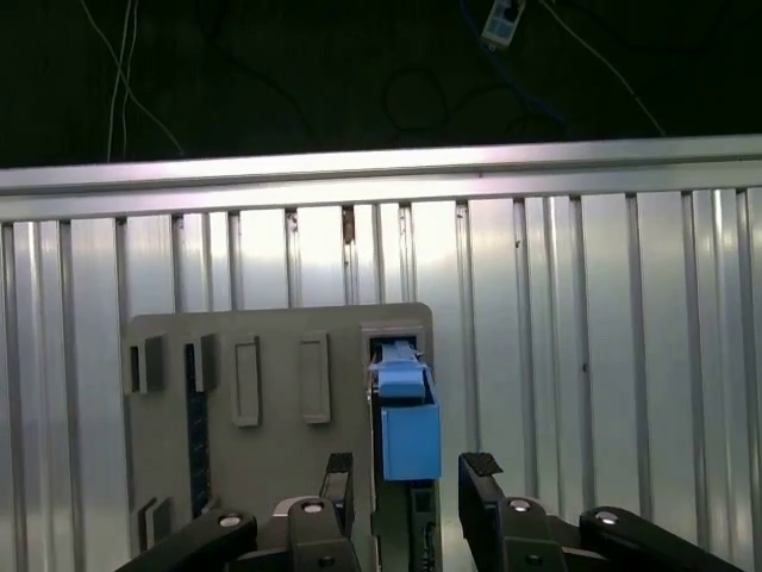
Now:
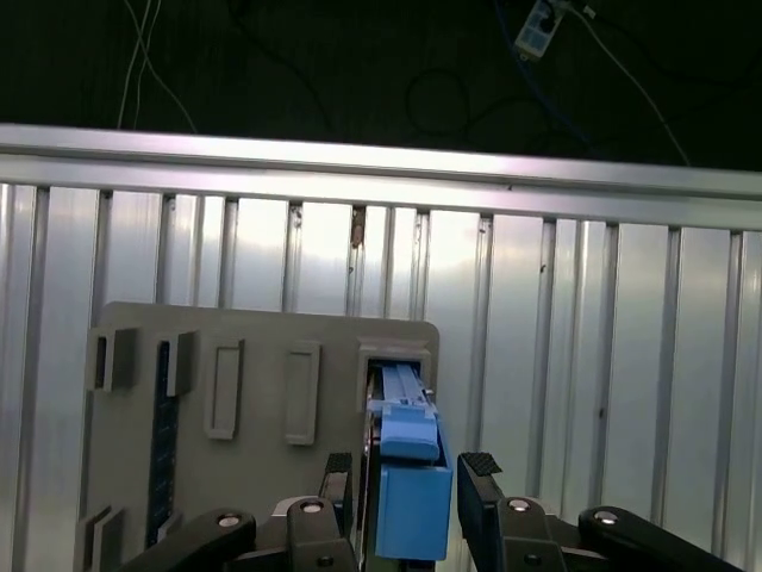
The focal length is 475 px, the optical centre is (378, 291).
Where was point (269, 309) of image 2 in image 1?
[277, 306]
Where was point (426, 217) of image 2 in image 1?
[408, 209]
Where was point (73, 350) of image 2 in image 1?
[107, 363]
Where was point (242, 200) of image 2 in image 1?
[242, 213]
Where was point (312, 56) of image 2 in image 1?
[288, 68]
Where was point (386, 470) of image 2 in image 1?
[385, 410]
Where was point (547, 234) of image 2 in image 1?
[518, 212]
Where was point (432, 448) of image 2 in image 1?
[421, 387]
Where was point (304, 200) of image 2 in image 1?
[297, 206]
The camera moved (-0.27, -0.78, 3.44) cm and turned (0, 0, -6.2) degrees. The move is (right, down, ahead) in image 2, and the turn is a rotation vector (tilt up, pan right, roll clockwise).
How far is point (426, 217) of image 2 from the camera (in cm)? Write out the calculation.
Match in image 1: (408, 209)
Lens distortion: small
Without the rotation = (408, 209) rotated by (0, 0, 6.2) degrees = (417, 213)
Parallax in x = 417 - 426 = -9 px, too small to triangulate
Depth ~ 29.9 cm
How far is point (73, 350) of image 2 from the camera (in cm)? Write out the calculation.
Match in image 1: (107, 363)
Lens distortion: small
Without the rotation = (107, 363) rotated by (0, 0, 6.2) degrees = (101, 333)
Parallax in x = 101 - 73 = 28 px
Pixels from centre = 101 - 378 = -277 px
Depth = (focal length * move right - pixels from centre * move ahead) / parallax = (475 * (-0.27) - (-277) * 3.44) / 28 = (-128.25 - (-952.88)) / 28 = 824.63 / 28 = 29.5 cm
